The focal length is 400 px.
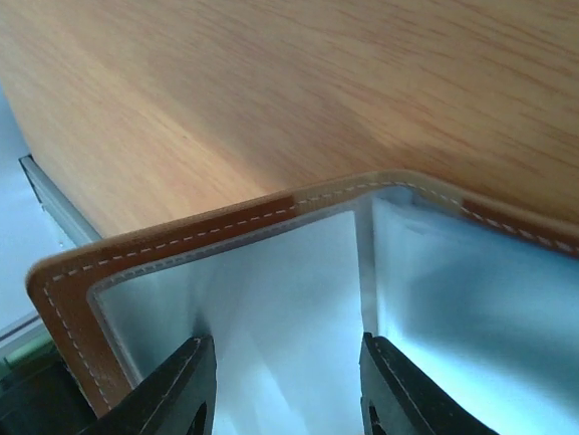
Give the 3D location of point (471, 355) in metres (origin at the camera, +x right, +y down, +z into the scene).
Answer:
(0.046, 0.035, 0.099)

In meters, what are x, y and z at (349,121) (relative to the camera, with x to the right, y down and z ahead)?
(0.015, -0.023, 0.096)

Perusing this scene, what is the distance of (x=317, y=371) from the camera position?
119mm

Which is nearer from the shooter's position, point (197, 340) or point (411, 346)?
point (197, 340)

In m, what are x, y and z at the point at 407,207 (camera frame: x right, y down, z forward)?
(0.028, -0.002, 0.095)

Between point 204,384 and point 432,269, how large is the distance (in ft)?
0.196

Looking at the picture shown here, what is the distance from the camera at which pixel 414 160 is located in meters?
0.088

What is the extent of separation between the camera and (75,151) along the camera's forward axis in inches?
11.78

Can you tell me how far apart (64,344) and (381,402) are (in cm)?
6.8

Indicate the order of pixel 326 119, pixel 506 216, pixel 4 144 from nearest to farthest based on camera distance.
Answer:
pixel 506 216 < pixel 326 119 < pixel 4 144

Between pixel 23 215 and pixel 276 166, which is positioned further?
pixel 23 215

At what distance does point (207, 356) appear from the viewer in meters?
0.090

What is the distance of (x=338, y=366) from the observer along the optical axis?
12.1cm

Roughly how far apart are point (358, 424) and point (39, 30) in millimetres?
262

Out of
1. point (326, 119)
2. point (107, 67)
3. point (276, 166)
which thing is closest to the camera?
point (326, 119)

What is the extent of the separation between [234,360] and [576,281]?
0.079 metres

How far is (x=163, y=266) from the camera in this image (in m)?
0.085

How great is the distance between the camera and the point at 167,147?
17.8 cm

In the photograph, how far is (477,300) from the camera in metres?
0.091

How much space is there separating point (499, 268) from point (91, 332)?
0.088 m

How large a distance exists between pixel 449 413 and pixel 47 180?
1.794ft

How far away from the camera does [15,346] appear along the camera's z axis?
629 mm
